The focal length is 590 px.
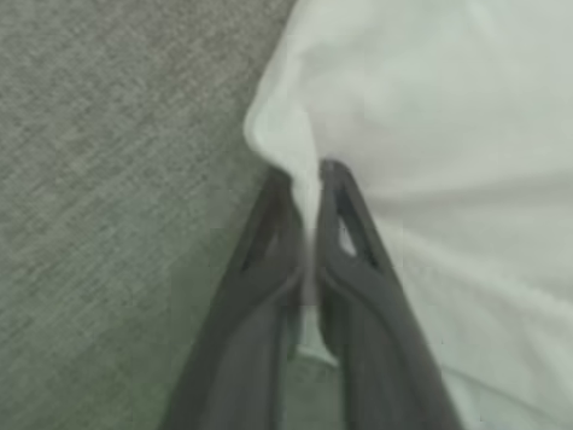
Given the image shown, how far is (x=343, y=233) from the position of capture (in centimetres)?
9.2

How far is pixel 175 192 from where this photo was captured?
0.309 feet

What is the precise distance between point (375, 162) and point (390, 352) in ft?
0.113

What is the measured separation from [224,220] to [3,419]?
49mm

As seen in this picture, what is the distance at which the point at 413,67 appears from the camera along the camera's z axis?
9.2cm

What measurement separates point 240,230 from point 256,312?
0.86 inches

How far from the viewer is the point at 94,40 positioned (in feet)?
0.296

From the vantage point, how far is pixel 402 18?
91 millimetres

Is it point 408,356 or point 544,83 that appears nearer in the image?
point 408,356

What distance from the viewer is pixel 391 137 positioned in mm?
94

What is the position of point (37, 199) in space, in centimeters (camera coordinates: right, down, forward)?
(-4.0, -0.3, 9.4)

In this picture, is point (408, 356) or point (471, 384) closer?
point (408, 356)

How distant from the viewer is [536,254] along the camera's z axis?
0.099 meters

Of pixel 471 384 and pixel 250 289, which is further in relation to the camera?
pixel 471 384

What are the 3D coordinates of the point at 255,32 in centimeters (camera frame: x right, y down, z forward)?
(-0.5, -2.9, 9.0)

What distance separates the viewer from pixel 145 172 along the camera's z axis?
94mm

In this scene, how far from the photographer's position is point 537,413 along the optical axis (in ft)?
0.340

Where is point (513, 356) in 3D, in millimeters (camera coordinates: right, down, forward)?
(38, 23, 102)

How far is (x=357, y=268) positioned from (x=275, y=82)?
0.103ft

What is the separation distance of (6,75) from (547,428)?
10.7cm
